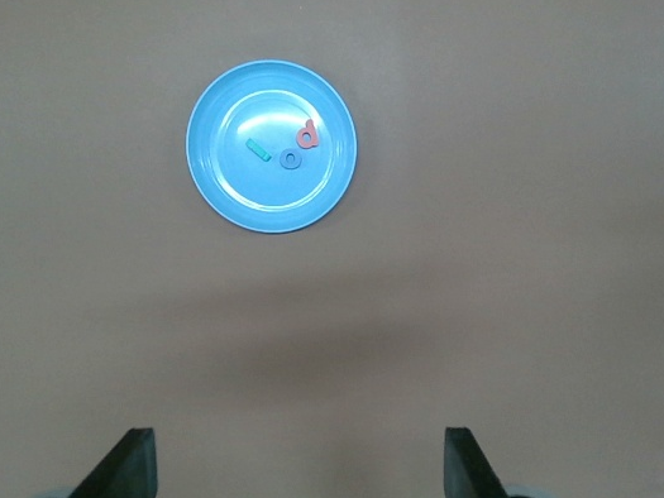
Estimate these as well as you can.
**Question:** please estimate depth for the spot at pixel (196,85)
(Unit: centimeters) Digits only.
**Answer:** 58.0

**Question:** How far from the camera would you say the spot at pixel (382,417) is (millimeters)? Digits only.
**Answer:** 666

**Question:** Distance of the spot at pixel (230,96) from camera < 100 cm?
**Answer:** Yes.

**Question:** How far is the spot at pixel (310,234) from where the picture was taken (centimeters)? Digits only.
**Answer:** 61.8

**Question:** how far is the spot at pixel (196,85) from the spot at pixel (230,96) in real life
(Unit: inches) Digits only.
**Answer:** 1.8

